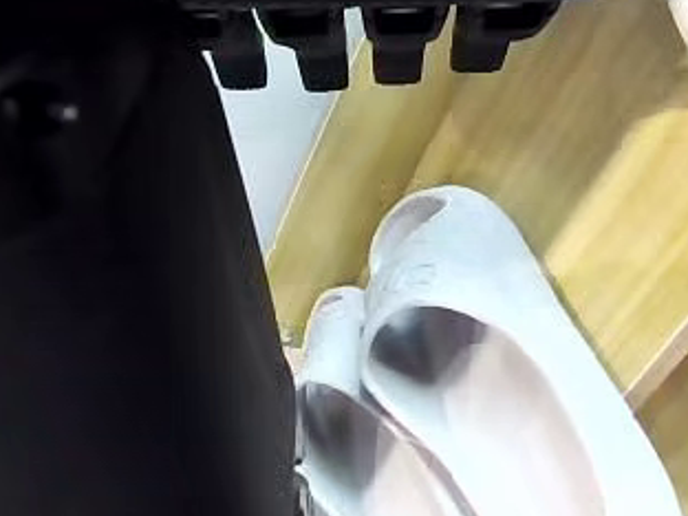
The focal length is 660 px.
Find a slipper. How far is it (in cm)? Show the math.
Location: (439, 294)
Edge pixels: (447, 469), (601, 366)
Size in pixels = √((601 - 447)² + (469 - 366)²) = 185 px
Physical size ≈ 7.8 cm
Depth = focal length × physical size / size in pixels = 660 × 7.8 / 185 = 27.8 cm
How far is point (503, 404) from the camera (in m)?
0.28
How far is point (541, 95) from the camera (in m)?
0.34
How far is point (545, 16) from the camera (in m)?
0.11
